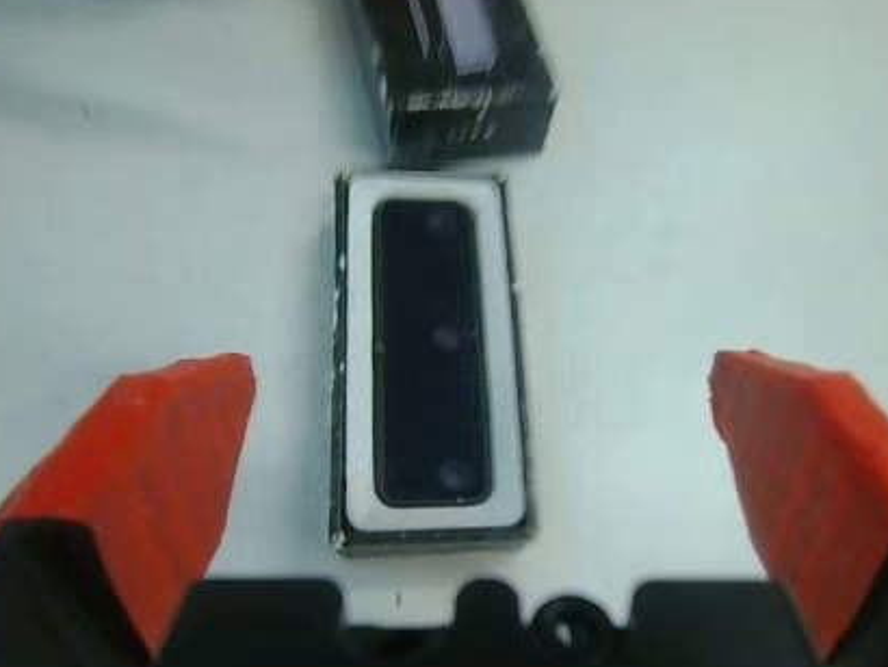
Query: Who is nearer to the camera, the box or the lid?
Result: box
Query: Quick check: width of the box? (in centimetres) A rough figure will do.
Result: 5
